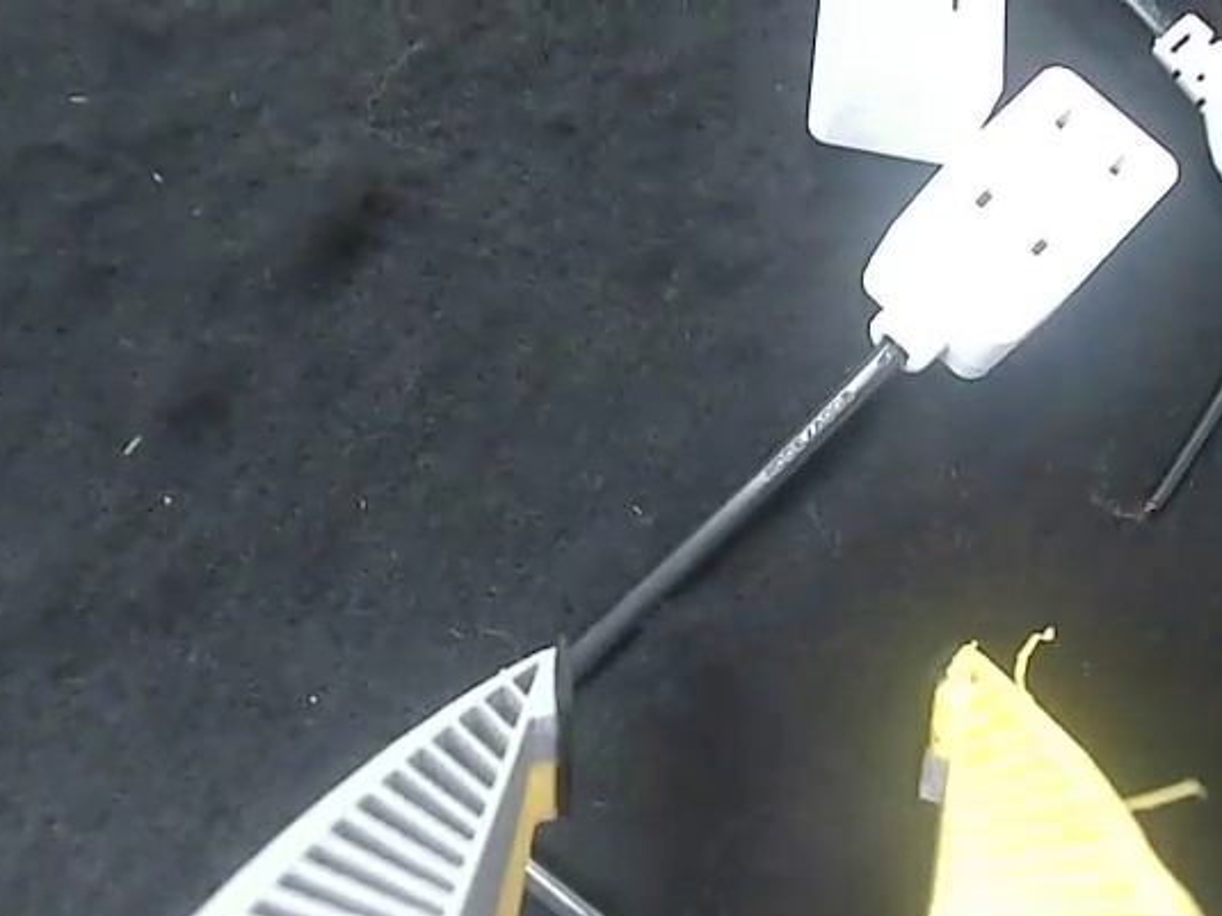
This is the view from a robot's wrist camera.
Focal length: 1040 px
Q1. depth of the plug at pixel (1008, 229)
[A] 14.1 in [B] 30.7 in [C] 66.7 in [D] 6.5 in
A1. D

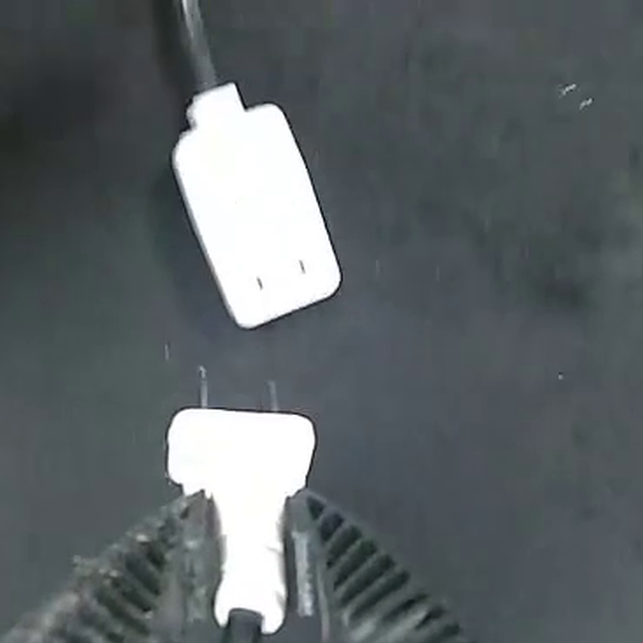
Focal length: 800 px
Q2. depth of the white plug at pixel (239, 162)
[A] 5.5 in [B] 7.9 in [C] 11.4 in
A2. B

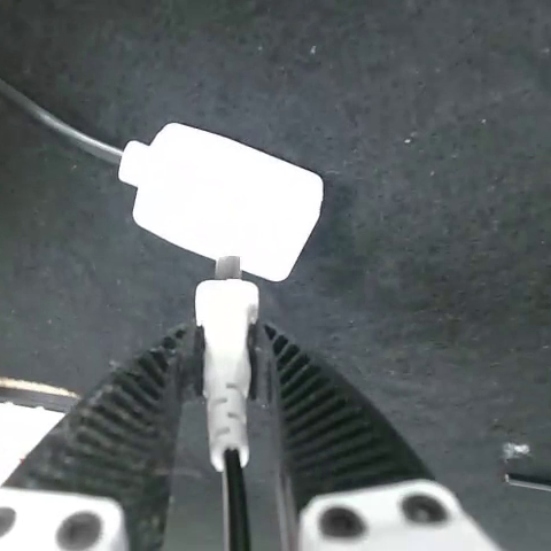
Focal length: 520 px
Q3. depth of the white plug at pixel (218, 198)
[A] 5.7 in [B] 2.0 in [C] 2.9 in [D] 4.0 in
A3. A

